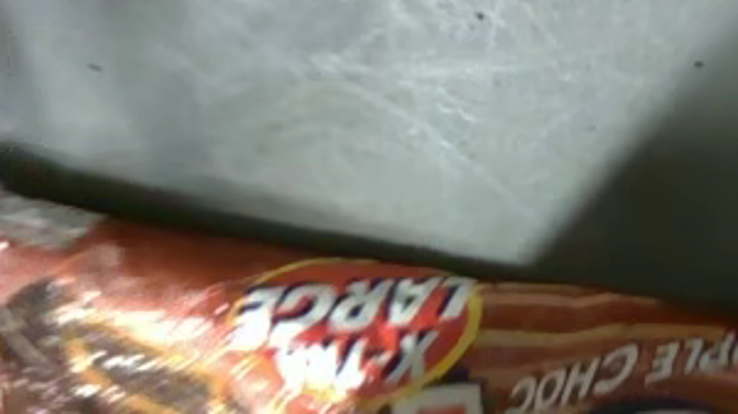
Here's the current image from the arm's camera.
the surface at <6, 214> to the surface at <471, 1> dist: 3.0 inches.
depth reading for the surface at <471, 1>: 3.8 inches.
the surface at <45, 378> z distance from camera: 4.9 inches.
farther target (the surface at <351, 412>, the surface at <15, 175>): The surface at <15, 175>.
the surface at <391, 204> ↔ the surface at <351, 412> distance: 1.1 inches.
